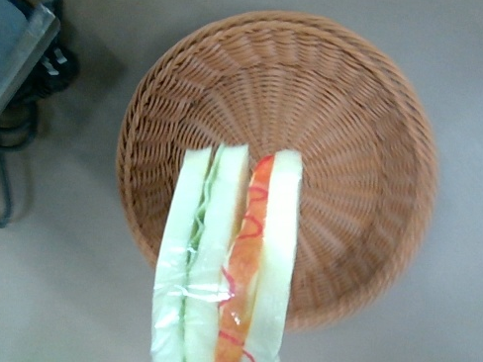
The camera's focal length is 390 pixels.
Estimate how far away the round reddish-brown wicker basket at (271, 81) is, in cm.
34.7
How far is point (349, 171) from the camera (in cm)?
37.5
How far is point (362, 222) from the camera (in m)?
0.39
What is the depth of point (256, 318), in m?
0.12
